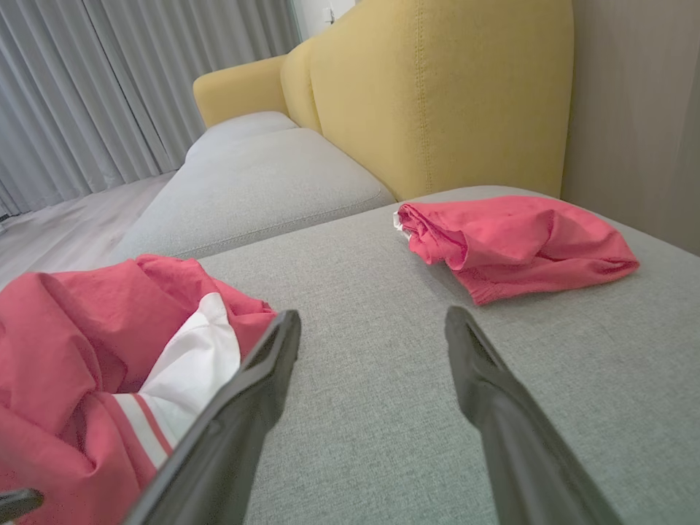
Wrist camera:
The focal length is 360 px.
(1) the depth at the garment near (47, 364), in millimetres? Number only.
Solution: 173
(2) the depth at the yellow backrest near (440, 95), in millimetres? Number only.
Solution: 580
(3) the depth at point (501, 145), in millimetres? Number only.
Solution: 624
